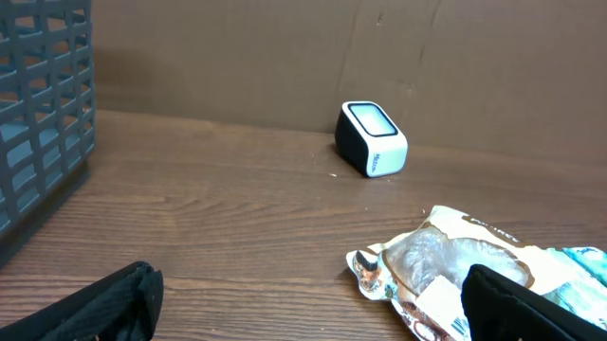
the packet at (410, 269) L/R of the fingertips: right
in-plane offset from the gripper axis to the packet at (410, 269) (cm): right 11, down 15
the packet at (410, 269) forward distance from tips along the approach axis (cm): 16
